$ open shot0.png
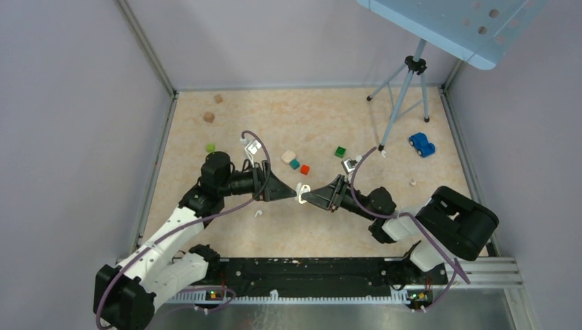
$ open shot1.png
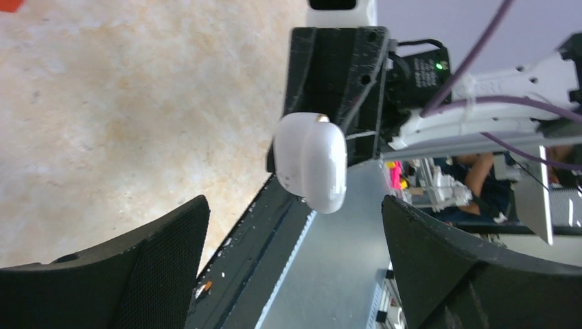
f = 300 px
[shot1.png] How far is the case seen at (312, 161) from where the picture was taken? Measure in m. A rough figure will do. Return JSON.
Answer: {"estimate_m": 0.15}
